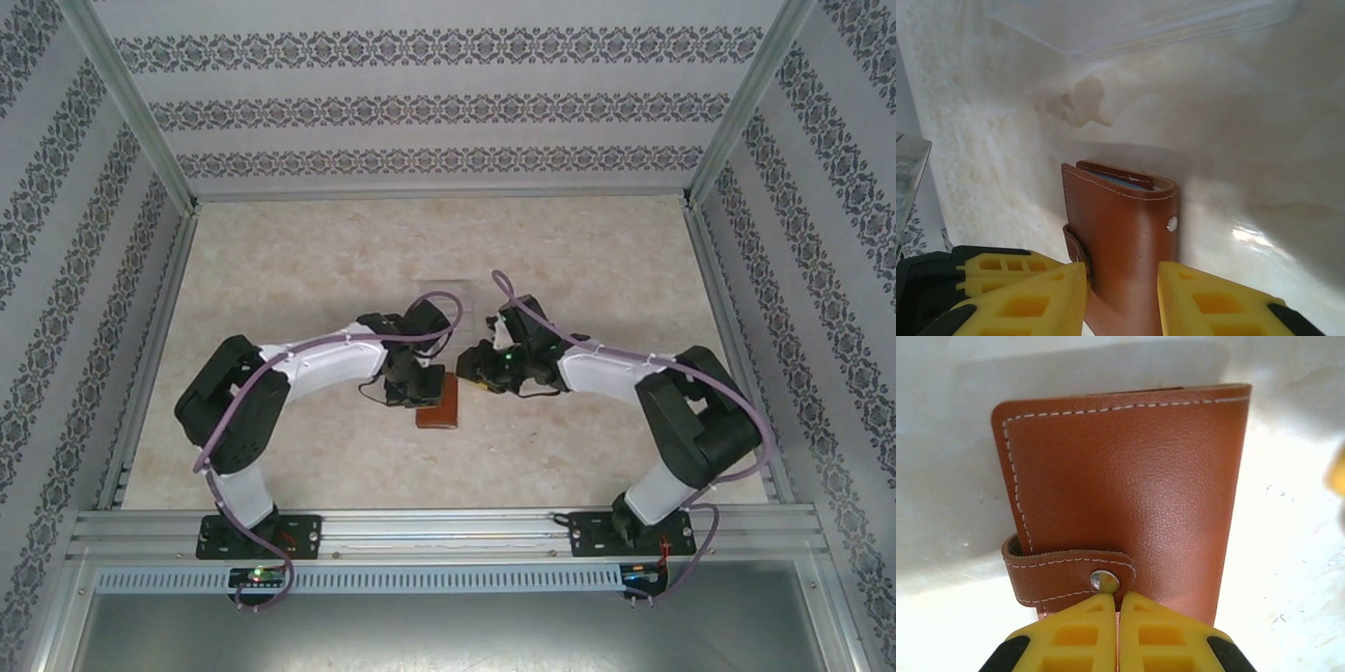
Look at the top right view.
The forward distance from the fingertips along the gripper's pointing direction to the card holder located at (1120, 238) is 2.9 centimeters.
